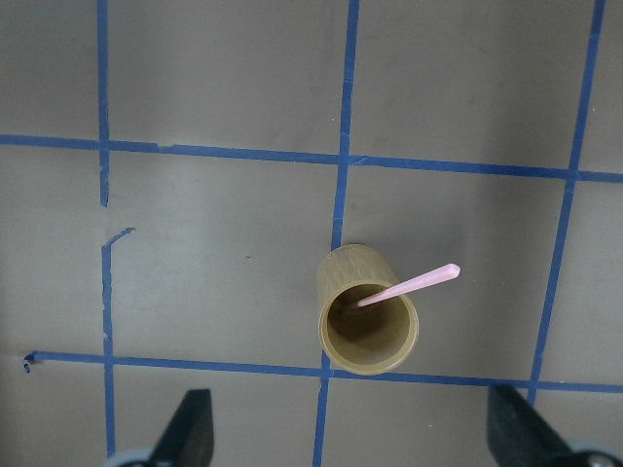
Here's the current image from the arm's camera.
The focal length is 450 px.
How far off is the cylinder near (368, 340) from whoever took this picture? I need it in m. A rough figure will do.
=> about 0.43 metres
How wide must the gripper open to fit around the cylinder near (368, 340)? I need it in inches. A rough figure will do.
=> about 3 inches
